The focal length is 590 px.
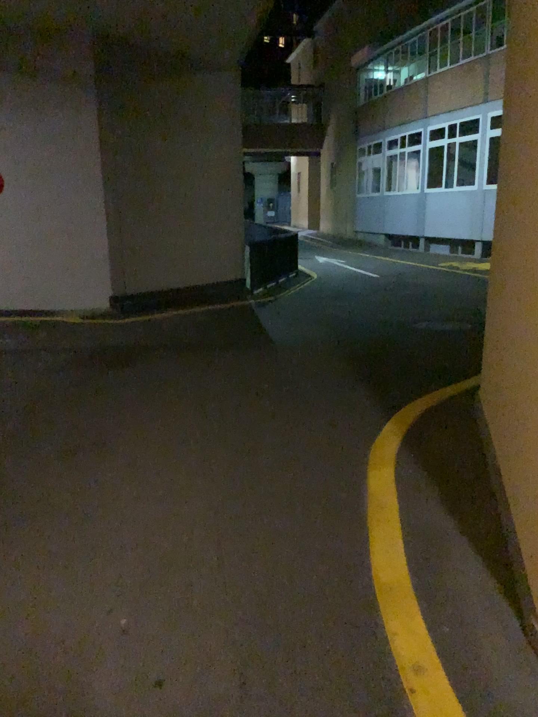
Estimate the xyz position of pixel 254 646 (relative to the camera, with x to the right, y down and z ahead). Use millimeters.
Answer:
(-45, 1031, 2066)

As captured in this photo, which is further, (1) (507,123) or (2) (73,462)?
(2) (73,462)

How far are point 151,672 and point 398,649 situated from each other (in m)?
0.84

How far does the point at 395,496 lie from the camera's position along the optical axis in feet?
10.2

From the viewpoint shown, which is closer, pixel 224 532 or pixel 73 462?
pixel 224 532

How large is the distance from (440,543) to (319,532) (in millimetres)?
543

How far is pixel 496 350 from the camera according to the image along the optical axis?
3.57m

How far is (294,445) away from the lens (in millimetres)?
3803

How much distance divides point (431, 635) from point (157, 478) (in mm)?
1745

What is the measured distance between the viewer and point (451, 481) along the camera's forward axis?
10.6 ft

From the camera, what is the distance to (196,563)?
2.55 meters

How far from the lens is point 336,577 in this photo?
8.02 feet

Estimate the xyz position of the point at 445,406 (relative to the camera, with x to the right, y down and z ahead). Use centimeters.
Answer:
(134, 42, 449)

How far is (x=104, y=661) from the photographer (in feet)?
6.59

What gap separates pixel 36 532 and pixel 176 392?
217 centimetres

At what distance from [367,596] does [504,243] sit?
2202 millimetres

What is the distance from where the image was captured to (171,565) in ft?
8.28

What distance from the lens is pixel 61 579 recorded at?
7.96 ft

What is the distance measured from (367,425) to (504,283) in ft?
4.33

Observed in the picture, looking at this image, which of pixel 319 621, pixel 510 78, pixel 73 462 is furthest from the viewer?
pixel 73 462

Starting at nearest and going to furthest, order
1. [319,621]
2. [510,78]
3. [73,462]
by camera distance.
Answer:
[319,621], [510,78], [73,462]

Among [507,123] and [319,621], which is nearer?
[319,621]

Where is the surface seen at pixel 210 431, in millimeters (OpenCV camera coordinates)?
(-393, 550, 4047)
